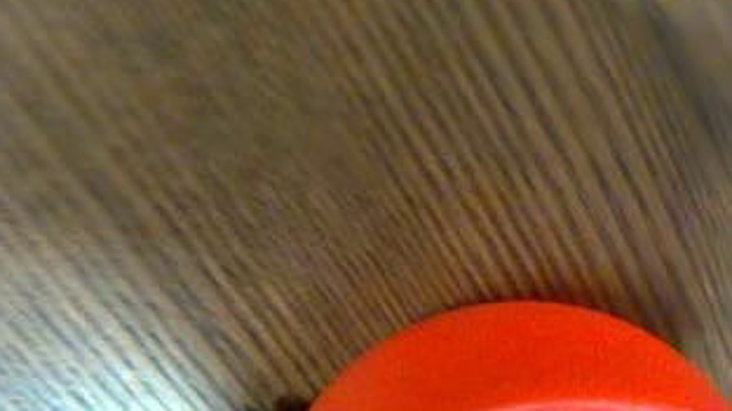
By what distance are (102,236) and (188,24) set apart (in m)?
0.03

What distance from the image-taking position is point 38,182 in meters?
0.08

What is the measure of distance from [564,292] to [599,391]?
20 millimetres

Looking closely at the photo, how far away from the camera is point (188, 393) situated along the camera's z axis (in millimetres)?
93

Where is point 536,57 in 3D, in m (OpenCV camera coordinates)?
(0.019, -0.016, 0.086)

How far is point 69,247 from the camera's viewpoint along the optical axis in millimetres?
84

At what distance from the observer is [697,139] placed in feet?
0.31

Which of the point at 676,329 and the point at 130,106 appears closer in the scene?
the point at 130,106

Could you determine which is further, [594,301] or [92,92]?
[594,301]

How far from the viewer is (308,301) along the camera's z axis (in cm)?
9.2

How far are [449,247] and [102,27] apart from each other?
47 mm

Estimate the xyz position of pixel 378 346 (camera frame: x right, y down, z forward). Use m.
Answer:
(0.001, 0.017, 0.095)

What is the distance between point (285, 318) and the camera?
9.2 centimetres

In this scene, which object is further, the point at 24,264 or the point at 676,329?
the point at 676,329

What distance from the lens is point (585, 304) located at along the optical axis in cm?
9.9

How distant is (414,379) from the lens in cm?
8.5

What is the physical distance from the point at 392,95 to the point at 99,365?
0.05 meters

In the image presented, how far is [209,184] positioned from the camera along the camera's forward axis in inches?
3.31

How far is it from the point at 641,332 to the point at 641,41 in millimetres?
35

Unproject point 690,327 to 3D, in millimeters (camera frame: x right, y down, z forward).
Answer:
(43, 16, 104)
